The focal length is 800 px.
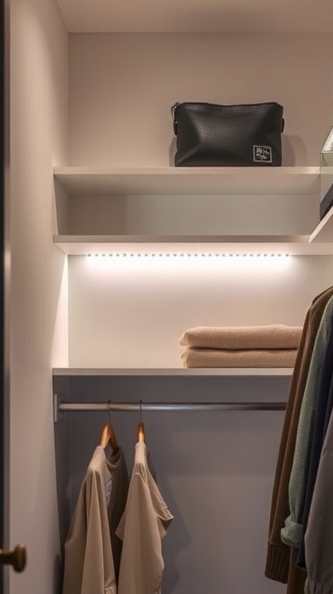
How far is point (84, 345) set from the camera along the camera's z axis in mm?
2979

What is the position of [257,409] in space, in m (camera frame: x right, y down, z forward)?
(0.30, 0.37, 2.65)

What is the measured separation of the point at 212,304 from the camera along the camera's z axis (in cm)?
298

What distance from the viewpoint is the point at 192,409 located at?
2.64 meters

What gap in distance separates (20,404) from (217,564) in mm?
1224

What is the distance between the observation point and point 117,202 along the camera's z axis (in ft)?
9.83

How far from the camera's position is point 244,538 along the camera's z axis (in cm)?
289

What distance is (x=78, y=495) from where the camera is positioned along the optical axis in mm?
2825

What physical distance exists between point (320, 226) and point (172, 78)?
3.12 ft

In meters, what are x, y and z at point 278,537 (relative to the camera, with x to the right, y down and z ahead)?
(0.29, 0.61, 2.01)

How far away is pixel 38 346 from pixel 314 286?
113cm

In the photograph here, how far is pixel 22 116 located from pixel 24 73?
0.13 metres

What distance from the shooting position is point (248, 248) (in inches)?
110

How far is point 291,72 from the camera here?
2989 millimetres

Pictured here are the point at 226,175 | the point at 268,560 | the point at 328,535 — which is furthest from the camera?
the point at 226,175

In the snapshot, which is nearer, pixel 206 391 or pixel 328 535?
pixel 328 535

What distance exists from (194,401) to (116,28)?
4.53 ft

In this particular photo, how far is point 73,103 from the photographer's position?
9.84 feet

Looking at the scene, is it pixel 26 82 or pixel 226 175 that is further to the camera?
pixel 226 175

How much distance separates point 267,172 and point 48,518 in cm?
133

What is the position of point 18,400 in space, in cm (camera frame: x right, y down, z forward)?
(-38, 26, 204)

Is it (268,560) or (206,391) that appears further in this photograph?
(206,391)

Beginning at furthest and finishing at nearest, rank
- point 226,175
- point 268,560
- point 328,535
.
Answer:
1. point 226,175
2. point 268,560
3. point 328,535
